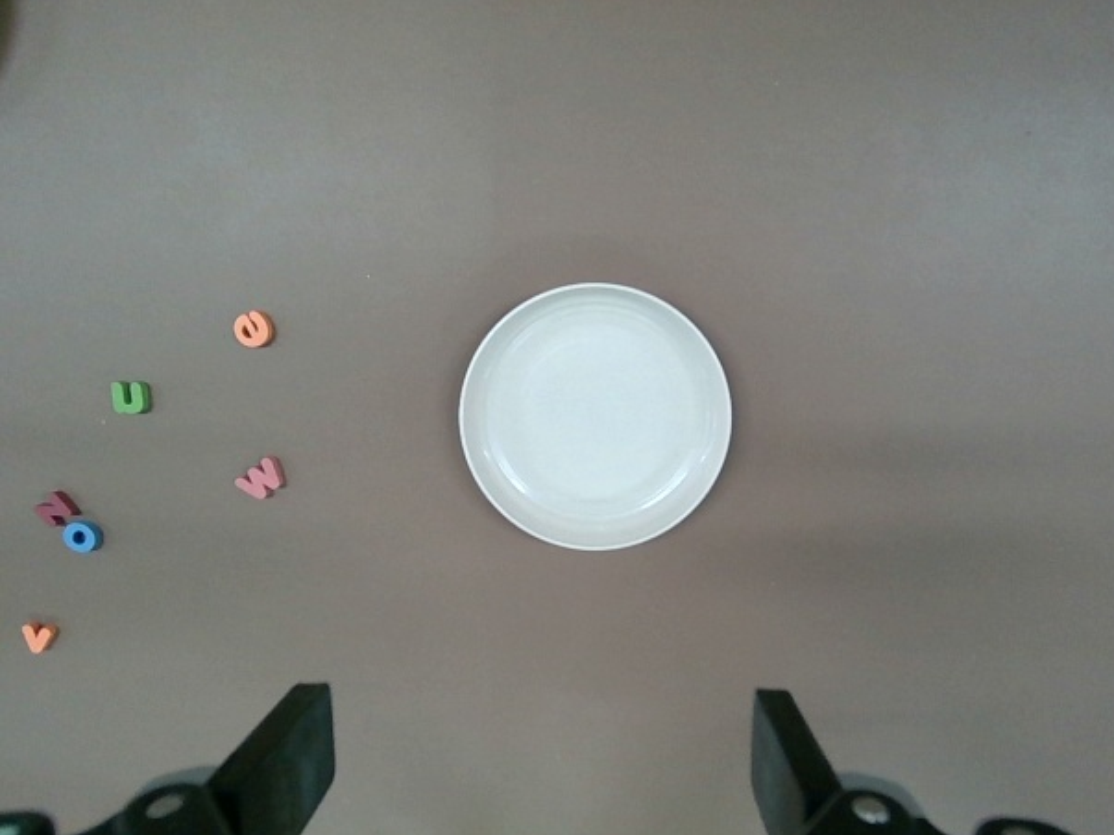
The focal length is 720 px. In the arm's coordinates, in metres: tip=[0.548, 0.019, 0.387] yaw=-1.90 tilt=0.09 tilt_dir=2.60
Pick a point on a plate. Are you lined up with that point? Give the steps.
Plate: at (597, 396)
Going straight down, the gripper lands at: (585, 422)
Offset right in the picture ≈ 0.009 m
Offset up in the picture ≈ 0.020 m
Picture right, in the arm's axes = (cos(yaw), sin(yaw)) = (cos(-1.90), sin(-1.90)) = (-0.323, -0.946)
Picture up, in the arm's axes = (-sin(yaw), cos(yaw)) = (0.946, -0.323)
Move = offset right · picture right + offset up · picture up = 0.009 · (-0.323, -0.946) + 0.020 · (0.946, -0.323) = (0.016, -0.015) m
New position = tip + move = (0.548, 0.019) + (0.016, -0.015) = (0.564, 0.004) m
Distance to move = √(0.016² + (-0.015)²) = 0.022 m
Lined up (within 0.02 m)? 0.022 ≥ 0.02, so no
